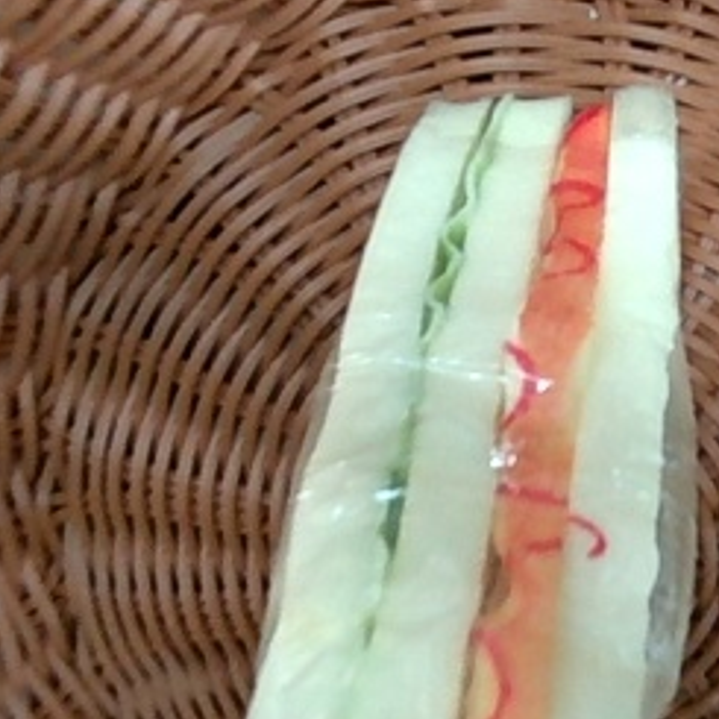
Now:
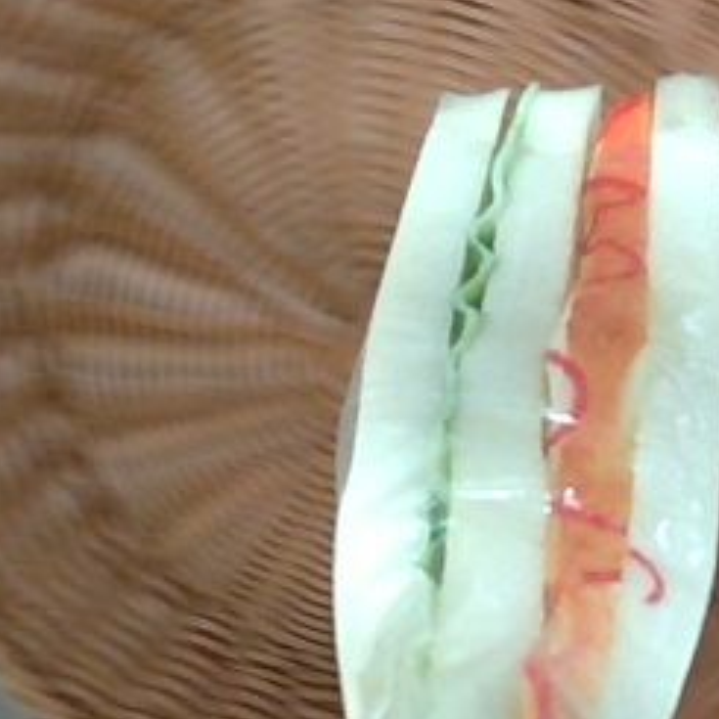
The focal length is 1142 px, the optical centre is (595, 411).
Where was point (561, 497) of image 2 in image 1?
moved
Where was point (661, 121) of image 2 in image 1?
moved
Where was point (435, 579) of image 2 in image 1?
moved
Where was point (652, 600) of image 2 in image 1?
moved
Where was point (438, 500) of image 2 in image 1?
moved
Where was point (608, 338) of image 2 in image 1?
moved
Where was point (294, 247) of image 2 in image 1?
hidden
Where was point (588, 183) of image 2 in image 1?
moved
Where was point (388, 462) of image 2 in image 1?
moved
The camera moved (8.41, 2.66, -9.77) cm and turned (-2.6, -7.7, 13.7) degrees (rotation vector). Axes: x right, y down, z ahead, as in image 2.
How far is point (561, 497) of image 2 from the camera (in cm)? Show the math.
In image 1: it moved, so can't triangulate
Depth ≈ 14.3 cm
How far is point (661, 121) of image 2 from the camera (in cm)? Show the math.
In image 1: it moved, so can't triangulate
Depth ≈ 18.1 cm
